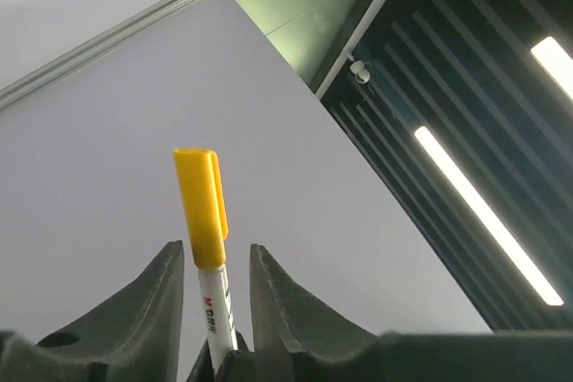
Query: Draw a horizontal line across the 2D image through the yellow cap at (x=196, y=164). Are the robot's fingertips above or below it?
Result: below
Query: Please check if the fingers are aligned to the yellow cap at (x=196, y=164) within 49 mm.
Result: yes
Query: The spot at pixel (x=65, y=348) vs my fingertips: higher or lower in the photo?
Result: lower
